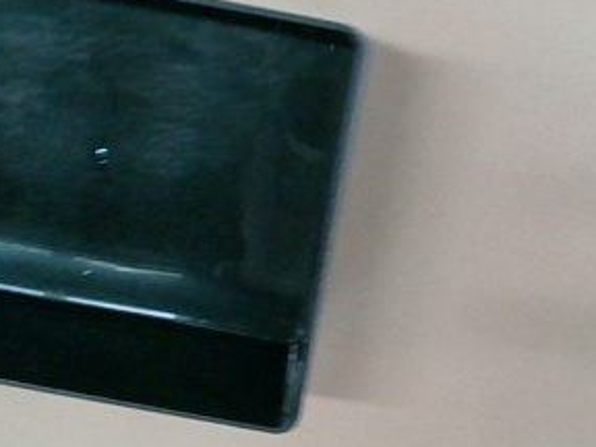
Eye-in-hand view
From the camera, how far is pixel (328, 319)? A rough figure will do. 22 in.
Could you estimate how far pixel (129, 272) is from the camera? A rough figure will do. 22 in.
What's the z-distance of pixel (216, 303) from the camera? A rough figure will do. 22 in.
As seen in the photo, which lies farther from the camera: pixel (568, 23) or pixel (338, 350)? Pixel (338, 350).
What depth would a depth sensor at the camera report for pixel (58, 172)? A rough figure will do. 22 in.
